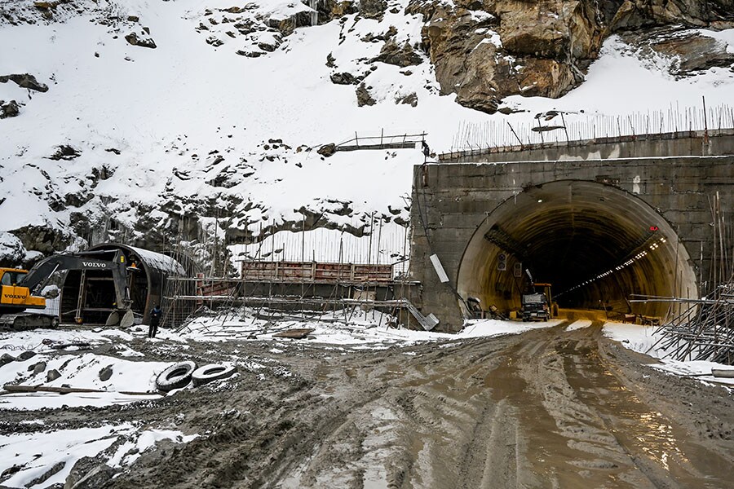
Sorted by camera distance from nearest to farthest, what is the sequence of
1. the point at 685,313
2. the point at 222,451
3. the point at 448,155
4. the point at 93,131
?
the point at 222,451
the point at 685,313
the point at 448,155
the point at 93,131

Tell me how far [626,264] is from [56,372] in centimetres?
2692

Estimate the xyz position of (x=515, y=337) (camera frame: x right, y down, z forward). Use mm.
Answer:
(5057, 3190, 16734)

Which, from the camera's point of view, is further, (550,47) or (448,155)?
(550,47)

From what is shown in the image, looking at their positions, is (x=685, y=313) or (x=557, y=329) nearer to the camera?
(x=685, y=313)

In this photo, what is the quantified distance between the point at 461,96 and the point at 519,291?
13.7m

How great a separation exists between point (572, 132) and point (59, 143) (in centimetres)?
3109

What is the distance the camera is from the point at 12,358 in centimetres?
1086

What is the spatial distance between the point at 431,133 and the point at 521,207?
37.1 ft

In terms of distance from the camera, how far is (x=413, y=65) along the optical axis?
36.7 m

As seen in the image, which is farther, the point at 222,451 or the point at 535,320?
the point at 535,320

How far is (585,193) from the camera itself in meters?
19.8

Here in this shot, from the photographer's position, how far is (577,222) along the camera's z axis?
24656 mm

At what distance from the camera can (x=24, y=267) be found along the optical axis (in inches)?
966

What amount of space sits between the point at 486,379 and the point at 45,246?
83.5ft

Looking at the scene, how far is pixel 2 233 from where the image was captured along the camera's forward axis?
24.5 meters

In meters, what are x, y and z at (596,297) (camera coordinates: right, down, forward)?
(19.23, 4.41, 41.03)

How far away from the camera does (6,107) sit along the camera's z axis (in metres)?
33.1

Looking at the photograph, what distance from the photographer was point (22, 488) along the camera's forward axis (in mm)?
4316

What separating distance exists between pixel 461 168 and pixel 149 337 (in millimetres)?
13441

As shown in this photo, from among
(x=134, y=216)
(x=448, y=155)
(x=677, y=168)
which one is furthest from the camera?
(x=134, y=216)

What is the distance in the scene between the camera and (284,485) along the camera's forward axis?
396cm

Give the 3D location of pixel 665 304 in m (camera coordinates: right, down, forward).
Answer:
(13.74, 2.76, 22.52)
